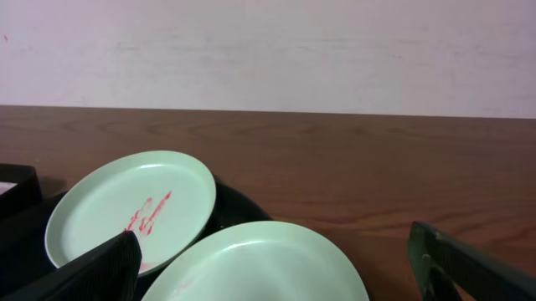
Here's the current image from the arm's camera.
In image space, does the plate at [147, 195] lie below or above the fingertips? above
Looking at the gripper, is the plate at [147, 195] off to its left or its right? left
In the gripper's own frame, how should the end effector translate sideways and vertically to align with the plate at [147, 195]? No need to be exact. left 15 cm / down 12 cm
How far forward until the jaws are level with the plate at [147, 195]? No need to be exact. 22 cm
